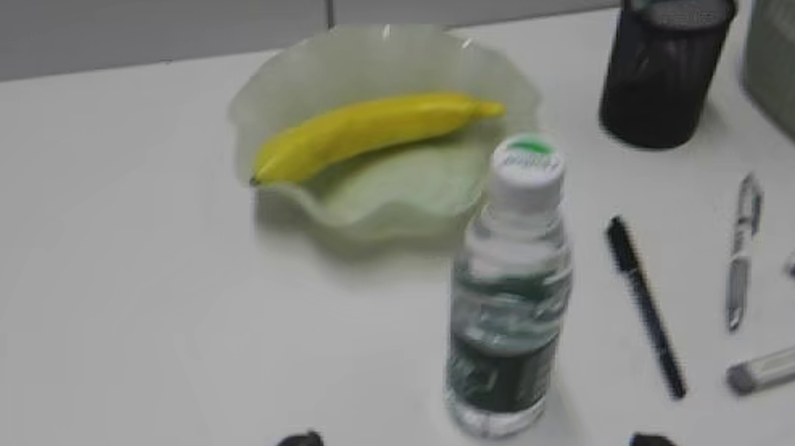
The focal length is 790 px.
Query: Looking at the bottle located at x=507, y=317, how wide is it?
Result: Something like 5.6 cm.
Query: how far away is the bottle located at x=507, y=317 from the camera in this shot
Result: 36.0 cm.
